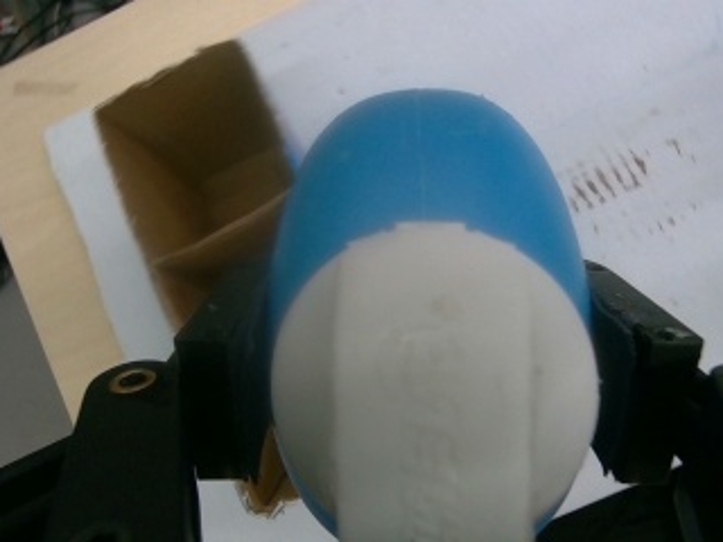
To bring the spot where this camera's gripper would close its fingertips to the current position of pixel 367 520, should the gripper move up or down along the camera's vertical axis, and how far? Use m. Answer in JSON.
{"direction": "down", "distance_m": 0.022}

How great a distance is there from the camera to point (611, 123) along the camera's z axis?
41.8 cm

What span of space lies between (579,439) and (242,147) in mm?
395

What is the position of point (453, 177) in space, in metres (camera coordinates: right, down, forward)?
(0.014, -0.015, 0.076)

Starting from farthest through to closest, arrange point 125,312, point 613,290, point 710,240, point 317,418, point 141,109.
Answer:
point 125,312 > point 710,240 > point 141,109 > point 613,290 > point 317,418

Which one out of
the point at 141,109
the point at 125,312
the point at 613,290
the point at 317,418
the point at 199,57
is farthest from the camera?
the point at 125,312

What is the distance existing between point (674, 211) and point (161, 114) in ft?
1.342

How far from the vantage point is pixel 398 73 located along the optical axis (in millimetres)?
439

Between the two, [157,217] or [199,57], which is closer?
[199,57]

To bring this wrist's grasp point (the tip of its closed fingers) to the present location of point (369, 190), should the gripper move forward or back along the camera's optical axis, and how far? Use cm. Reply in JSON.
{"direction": "back", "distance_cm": 3.7}

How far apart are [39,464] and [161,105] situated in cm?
29.6

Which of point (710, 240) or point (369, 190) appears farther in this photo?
point (710, 240)

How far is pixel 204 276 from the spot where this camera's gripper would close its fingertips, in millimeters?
229

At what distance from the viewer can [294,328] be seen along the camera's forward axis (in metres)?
0.070

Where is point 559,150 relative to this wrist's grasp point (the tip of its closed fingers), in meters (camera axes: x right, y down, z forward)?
(0.160, -0.112, 0.308)

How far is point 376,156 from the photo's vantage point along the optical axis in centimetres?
8.1

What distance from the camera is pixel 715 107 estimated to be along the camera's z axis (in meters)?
0.411

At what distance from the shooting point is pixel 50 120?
1.583 ft

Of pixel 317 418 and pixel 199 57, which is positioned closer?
pixel 317 418

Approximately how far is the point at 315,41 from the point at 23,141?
305 mm

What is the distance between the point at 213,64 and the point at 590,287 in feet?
0.913

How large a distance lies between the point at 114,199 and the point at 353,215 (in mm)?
454

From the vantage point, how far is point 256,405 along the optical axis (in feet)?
0.263

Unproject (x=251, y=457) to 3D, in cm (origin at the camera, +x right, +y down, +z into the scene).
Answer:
(-1.8, 3.0, 8.0)

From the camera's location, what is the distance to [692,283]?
0.405 metres

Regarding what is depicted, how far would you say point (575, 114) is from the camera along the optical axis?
0.422m

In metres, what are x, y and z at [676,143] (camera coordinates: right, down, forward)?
(0.269, -0.109, 0.412)
